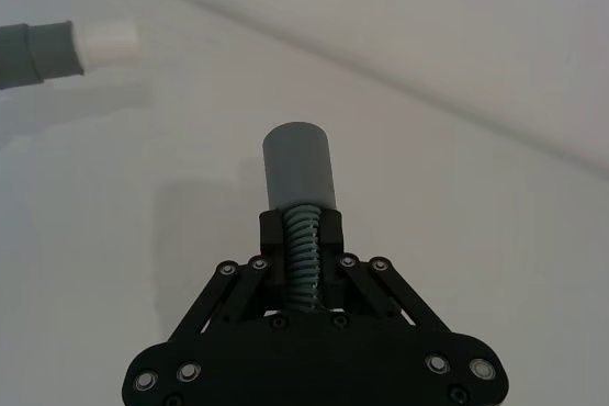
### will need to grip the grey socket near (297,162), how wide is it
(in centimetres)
2.6

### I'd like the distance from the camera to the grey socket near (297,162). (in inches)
6.4

